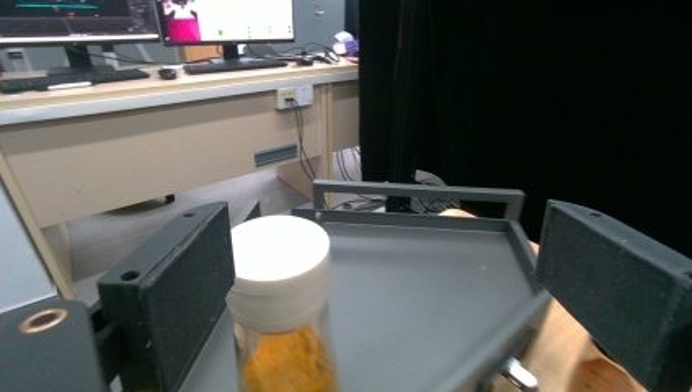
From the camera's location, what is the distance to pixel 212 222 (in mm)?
86

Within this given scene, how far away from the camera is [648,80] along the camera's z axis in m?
0.81

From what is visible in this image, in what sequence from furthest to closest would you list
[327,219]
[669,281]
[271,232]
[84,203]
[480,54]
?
[84,203]
[480,54]
[327,219]
[271,232]
[669,281]

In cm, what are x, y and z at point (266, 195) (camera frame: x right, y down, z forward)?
(-53.0, -1.0, 236.1)

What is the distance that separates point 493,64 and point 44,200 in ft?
5.32

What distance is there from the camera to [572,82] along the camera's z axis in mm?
961

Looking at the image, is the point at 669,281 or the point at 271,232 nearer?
the point at 669,281

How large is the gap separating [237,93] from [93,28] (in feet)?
2.30

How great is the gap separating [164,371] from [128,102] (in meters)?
1.42

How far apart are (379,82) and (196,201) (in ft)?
4.72

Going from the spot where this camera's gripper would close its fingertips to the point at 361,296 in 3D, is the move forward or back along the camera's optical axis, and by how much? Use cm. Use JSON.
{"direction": "forward", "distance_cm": 18.5}

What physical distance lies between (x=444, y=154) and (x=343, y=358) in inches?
50.49

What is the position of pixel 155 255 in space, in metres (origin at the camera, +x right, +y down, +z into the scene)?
(-0.037, 0.012, 0.069)

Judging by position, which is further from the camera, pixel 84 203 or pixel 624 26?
pixel 84 203

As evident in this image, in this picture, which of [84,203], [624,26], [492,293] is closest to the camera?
[492,293]

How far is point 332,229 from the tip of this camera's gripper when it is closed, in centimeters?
27.4

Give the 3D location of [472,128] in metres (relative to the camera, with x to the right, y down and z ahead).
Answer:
(0.457, -0.248, 1.284)

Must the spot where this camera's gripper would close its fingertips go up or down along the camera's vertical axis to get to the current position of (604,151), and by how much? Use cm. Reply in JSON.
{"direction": "up", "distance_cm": 12.7}

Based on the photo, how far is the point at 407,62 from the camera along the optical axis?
1350mm

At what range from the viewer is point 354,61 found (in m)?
1.79

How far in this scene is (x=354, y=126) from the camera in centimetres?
180.6

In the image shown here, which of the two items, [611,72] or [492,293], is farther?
[611,72]

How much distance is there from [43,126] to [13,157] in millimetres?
137

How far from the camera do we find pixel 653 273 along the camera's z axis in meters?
0.07

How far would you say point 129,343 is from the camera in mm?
63

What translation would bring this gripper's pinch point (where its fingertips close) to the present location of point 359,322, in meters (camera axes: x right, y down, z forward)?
(0.001, 0.090, 0.161)

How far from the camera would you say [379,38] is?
1.37 meters
